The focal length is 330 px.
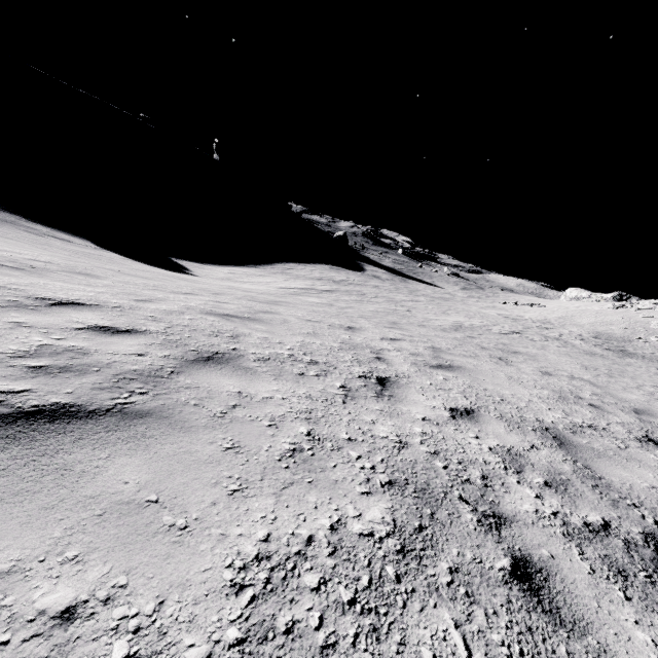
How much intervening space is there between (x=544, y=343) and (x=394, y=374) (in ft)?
44.6

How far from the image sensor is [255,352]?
4.22m

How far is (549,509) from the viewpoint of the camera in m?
2.40

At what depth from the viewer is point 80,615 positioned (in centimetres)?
104

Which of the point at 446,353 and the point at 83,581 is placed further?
the point at 446,353

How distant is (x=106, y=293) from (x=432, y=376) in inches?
217

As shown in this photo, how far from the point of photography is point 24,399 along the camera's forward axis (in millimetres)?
2006

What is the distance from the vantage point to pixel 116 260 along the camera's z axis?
16141 mm

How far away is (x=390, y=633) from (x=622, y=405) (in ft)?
25.8

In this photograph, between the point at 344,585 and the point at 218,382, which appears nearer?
the point at 344,585

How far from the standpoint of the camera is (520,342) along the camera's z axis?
545 inches

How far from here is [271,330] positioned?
5.71 m

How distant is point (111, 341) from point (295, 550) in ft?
9.31

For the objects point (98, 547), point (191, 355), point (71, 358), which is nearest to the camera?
point (98, 547)

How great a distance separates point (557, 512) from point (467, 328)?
13516 mm

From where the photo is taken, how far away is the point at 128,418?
6.86 feet

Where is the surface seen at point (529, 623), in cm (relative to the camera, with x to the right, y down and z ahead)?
(89, 131, 146)

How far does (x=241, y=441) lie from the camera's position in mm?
2176

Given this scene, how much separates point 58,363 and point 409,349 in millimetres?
6188

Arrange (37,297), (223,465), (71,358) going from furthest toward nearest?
(37,297)
(71,358)
(223,465)

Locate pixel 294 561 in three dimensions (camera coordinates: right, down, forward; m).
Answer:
(-0.15, 1.01, 1.43)

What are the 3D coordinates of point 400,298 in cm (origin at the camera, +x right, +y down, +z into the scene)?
(589, -250, 2714)

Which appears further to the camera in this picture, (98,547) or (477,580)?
(477,580)
